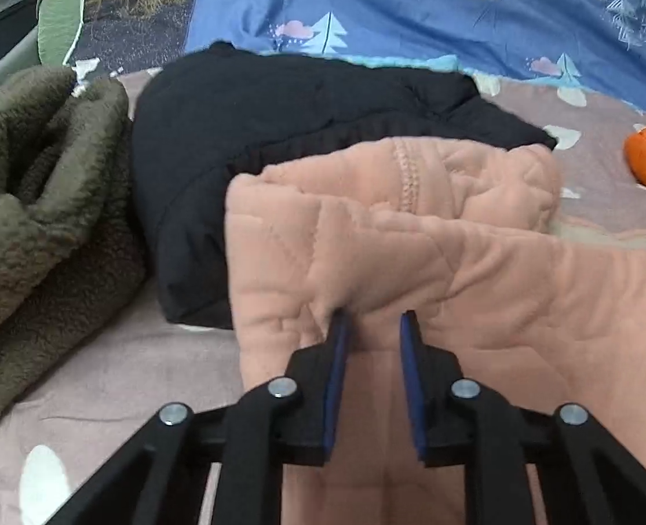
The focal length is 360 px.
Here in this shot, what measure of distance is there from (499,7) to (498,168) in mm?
764

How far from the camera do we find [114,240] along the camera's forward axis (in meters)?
0.19

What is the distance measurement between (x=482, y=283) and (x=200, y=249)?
0.12 m

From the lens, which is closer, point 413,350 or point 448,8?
point 413,350

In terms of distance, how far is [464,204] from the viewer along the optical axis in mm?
137

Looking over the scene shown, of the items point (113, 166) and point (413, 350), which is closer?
point (413, 350)

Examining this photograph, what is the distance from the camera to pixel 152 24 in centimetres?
68.5

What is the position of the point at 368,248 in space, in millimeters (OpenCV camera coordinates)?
(15, -4, 118)

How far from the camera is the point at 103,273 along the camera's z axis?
19.2 cm

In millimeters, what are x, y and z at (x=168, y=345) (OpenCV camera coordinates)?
(-91, 49, 192)

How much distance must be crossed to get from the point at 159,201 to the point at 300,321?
0.10 m

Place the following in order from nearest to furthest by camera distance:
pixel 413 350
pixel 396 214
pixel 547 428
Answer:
1. pixel 547 428
2. pixel 413 350
3. pixel 396 214

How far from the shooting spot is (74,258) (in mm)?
176

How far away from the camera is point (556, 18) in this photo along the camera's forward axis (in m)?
0.56

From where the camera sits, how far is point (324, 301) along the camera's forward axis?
0.12 m

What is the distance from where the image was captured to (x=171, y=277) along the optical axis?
5.93 inches

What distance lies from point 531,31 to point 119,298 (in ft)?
2.99

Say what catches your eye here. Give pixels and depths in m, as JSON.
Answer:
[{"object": "pink quilted coat", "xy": [516, 280], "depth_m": 0.125}, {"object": "bed", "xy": [99, 384], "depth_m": 0.182}]
